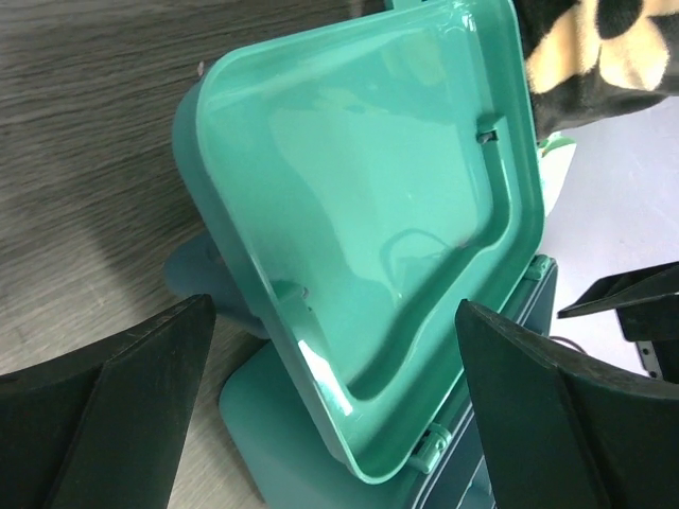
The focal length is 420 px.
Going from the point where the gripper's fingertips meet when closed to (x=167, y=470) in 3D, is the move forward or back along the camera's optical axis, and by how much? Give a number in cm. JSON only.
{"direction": "back", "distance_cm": 4.1}

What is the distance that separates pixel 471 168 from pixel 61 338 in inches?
8.89

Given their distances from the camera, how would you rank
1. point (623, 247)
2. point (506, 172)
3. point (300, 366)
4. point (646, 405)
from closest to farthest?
point (646, 405), point (300, 366), point (506, 172), point (623, 247)

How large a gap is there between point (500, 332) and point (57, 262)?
6.32 inches

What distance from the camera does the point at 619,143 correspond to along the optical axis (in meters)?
0.689

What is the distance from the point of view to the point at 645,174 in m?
0.690

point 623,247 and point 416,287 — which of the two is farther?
point 623,247

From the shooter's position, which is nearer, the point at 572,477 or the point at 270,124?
the point at 572,477

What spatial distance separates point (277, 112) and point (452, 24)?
0.141 metres

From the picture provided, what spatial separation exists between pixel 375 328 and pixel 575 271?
81.7 centimetres

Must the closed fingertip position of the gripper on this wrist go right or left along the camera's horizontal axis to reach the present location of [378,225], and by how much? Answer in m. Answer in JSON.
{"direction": "right", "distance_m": 0.020}

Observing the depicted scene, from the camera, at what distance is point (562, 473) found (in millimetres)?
78

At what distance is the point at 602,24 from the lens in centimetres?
26.0

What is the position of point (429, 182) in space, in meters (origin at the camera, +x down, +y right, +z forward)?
(-0.039, 0.047, 0.218)

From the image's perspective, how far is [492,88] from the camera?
9.93 inches

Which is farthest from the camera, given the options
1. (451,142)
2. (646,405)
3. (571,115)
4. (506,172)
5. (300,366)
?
(571,115)

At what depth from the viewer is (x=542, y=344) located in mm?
98

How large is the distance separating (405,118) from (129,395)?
0.556 ft

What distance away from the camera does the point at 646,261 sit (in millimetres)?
762

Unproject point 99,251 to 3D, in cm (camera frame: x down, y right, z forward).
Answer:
(-0.2, -9.9, 17.1)

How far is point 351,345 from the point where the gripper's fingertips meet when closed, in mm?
35

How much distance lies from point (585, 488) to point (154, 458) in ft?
0.307

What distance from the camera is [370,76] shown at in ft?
0.604

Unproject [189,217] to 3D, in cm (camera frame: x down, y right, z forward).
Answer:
(-1.9, -7.2, 20.0)

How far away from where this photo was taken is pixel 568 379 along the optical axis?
7.7 cm

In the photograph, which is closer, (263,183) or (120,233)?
(263,183)

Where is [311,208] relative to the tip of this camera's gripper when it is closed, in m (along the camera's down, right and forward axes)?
(-0.036, -0.009, 0.012)
